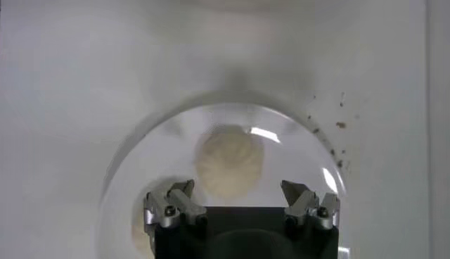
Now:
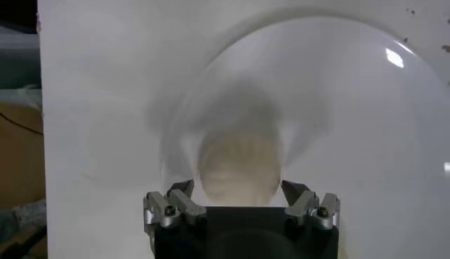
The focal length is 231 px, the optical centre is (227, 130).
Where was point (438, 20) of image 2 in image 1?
[333, 103]
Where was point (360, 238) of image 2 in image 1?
out of view
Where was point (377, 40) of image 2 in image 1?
[284, 120]
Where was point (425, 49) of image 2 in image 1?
[325, 125]
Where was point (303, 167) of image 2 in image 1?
hidden
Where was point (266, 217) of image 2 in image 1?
on the gripper
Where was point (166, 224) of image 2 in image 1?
on the gripper
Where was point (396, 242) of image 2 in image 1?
out of view
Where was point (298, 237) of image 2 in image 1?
on the gripper
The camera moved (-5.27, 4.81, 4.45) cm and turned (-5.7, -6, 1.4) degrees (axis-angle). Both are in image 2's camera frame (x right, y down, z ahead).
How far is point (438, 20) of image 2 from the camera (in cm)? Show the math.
Match in image 1: (333, 103)
Lens distortion: small
Corrected for the turn = (333, 103) rotated by (5.7, 6, -1.4) degrees = (365, 74)
Disparity in x = 365 - 438 = -73 px
Pixels from centre = 365 - 227 = 138 px
Depth = (focal length * move right - pixels from centre * move ahead) / disparity = (231 * (-5.27) - 138 * 4.45) / (-73) = (-1217.37 - 614.1) / (-73) = -1831.47 / (-73) = 25.1 cm
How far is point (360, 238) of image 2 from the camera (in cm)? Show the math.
Match in image 1: out of view, so can't triangulate
Estimated depth: about 26.0 cm
